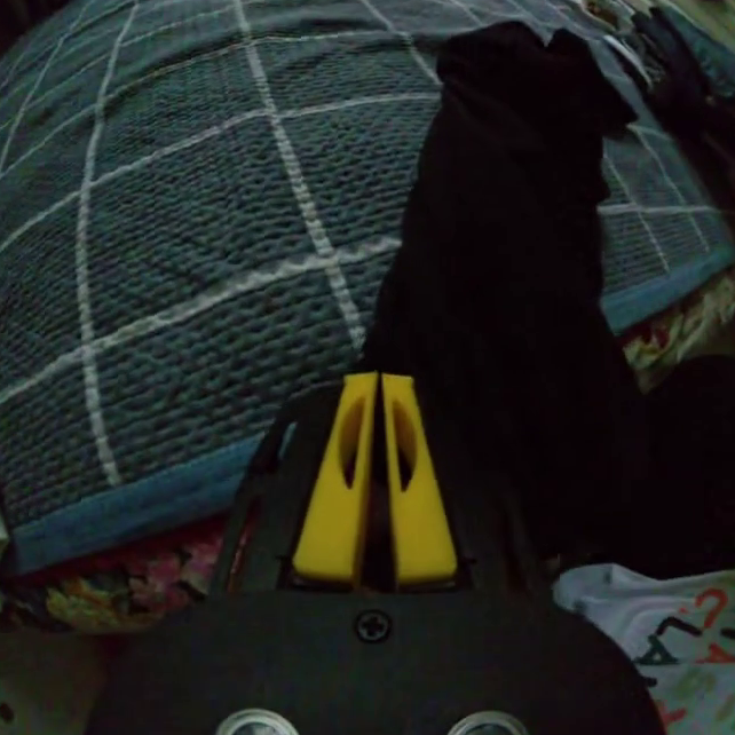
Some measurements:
What's the range from the camera to the bed at x=167, y=198? Tell me briefly. It's about 21.8 cm away.
Estimate the distance from the camera to point x=318, y=286. Tell me briefly. Around 21.9 cm.
How far into the scene is point x=329, y=136, counting from the camera? Tell me briefly. About 24.7 cm.
Which of these is closer to the viewer: point x=135, y=284 or point x=352, y=102? Tell me briefly. Should be point x=135, y=284.
